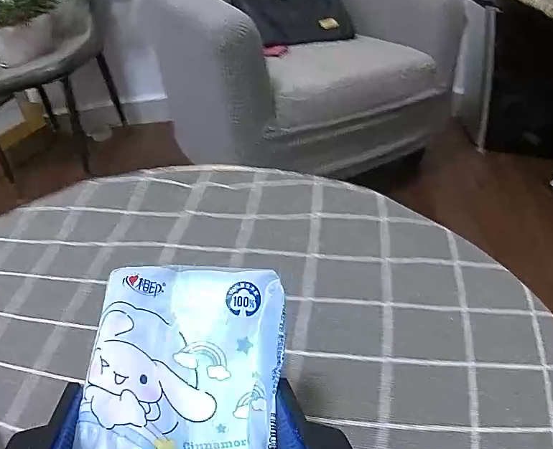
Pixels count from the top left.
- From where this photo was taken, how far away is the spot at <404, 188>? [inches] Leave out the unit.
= 47.7
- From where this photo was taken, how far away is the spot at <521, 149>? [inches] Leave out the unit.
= 53.1
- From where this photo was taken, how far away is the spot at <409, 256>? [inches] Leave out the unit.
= 9.4
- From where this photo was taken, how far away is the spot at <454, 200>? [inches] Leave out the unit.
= 46.0
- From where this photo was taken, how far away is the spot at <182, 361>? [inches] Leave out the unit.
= 4.5
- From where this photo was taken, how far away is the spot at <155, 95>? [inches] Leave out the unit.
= 64.0
